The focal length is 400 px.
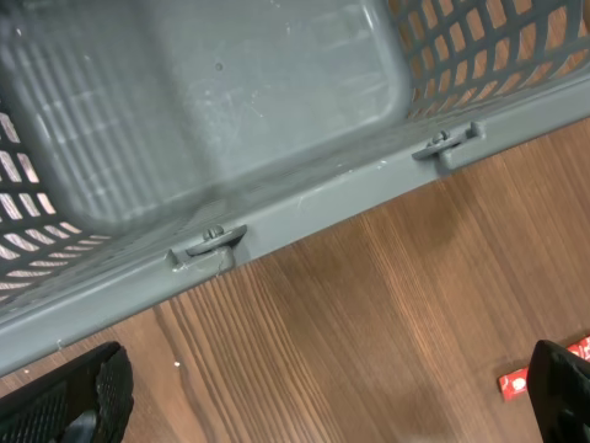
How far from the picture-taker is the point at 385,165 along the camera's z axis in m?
0.16

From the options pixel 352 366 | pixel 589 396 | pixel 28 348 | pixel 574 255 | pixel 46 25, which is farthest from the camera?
pixel 574 255

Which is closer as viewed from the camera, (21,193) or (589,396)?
(589,396)

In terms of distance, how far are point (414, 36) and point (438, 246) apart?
0.23m

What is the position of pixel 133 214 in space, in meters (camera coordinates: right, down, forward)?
(-0.151, -0.006, 0.388)

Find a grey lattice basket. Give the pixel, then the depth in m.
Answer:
[304,211], 0.159 m

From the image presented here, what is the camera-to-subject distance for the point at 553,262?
474 millimetres

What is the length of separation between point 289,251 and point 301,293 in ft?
0.15

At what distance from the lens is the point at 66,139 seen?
0.38 m

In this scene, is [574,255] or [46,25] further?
[574,255]

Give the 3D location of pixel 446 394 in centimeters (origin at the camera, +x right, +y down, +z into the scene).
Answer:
(18.1, 20.6, 45.8)

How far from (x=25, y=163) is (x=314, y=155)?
9.82 inches

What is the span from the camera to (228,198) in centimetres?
35.2

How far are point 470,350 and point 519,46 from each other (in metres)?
0.34

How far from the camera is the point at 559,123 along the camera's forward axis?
6.44 inches

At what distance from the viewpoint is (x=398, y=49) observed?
403 millimetres

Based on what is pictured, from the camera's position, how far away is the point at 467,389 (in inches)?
18.18

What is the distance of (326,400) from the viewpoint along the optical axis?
43.8 centimetres
